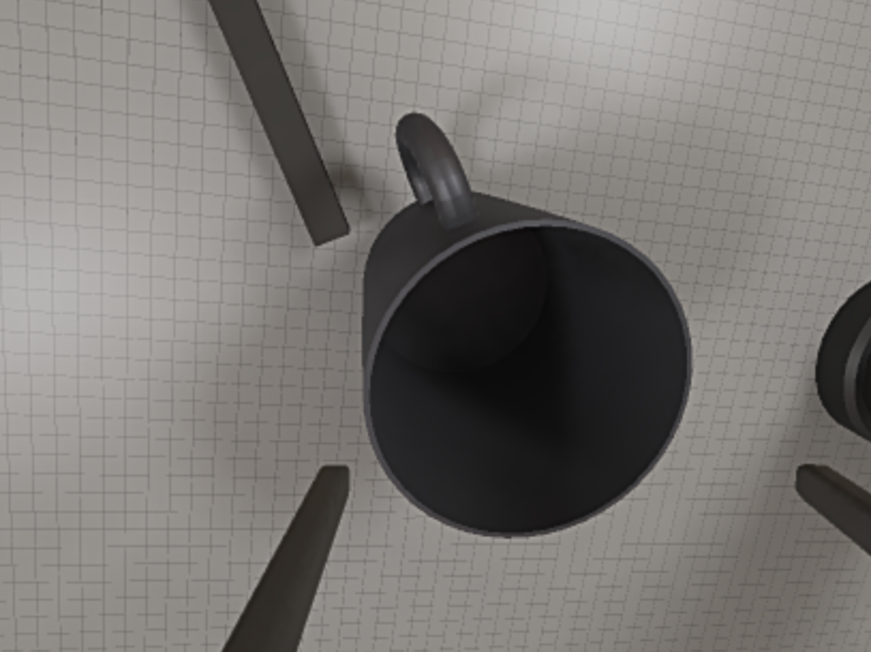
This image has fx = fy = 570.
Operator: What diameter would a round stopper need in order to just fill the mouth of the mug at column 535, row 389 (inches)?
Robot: 3.2 inches
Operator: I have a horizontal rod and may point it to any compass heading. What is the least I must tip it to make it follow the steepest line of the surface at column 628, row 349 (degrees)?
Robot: 89°
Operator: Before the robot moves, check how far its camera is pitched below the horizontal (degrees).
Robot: 70°
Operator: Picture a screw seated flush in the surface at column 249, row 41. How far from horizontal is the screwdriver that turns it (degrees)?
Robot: 90°
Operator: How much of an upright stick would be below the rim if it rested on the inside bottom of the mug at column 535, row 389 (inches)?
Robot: 4.1 inches
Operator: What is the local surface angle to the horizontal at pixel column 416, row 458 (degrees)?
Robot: 89°
